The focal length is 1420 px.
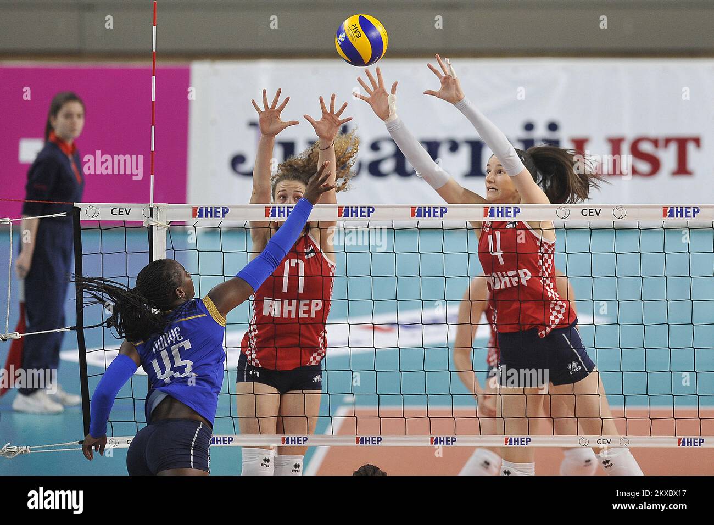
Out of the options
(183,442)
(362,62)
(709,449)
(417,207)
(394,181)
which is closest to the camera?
(183,442)

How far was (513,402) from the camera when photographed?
24.8 feet

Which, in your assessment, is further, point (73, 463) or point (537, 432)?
point (73, 463)

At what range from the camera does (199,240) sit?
21.7 m

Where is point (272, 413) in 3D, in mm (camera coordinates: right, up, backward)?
(-435, -773, -7285)

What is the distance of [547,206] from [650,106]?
40.8 feet

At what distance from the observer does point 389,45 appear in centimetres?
2005

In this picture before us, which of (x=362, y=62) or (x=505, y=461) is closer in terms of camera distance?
(x=505, y=461)

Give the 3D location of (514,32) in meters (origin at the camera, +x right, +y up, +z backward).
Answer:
(2.24, 3.28, -20.20)

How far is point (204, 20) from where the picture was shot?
20422mm

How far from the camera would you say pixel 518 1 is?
2041 cm

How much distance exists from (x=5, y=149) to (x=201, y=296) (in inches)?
134

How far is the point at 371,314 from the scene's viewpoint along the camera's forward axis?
16891mm

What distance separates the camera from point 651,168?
18.9 m

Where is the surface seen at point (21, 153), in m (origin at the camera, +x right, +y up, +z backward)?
(-4.61, 1.50, -19.53)

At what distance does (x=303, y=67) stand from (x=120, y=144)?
2740 millimetres

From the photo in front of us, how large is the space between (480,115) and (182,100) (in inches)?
503

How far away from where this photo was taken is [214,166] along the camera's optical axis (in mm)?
19469

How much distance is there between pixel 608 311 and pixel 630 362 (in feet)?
8.47

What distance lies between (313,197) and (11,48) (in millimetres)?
15198

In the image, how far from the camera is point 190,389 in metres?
5.48

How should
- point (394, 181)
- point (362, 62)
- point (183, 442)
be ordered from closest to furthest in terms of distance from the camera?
1. point (183, 442)
2. point (362, 62)
3. point (394, 181)

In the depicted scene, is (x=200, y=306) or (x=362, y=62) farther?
(x=362, y=62)
